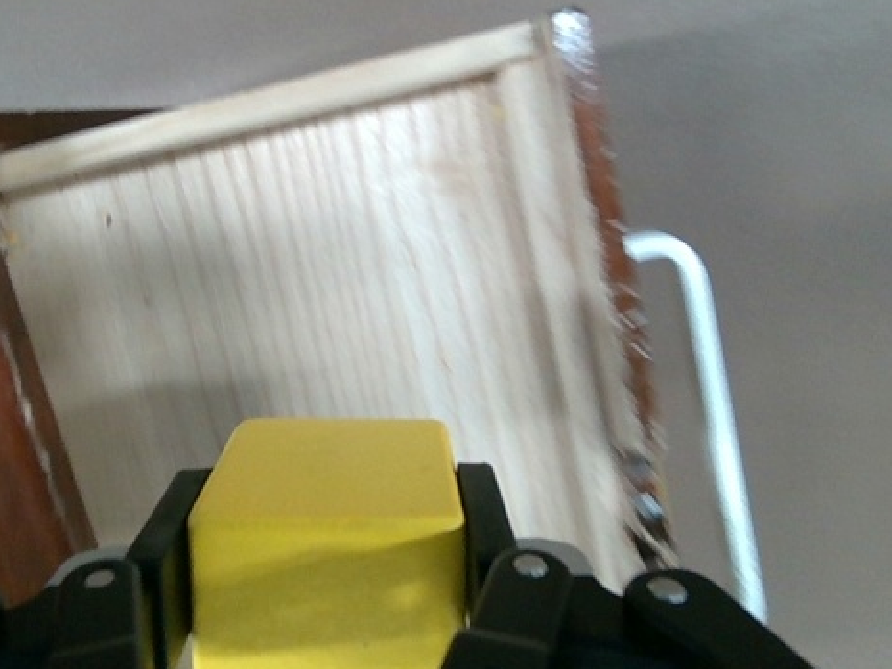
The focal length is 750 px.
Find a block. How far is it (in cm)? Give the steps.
Location: (319, 528)
Endpoints: (188, 553), (470, 553)
Size in the image = 470 - 188 = 282 px
Real size ≈ 4.9 cm
Depth = focal length · real size / size in the image = 750 · 4.9 / 282 = 13.0 cm
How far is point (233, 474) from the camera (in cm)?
14.7
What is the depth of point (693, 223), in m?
0.392
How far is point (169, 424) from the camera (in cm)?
32.4
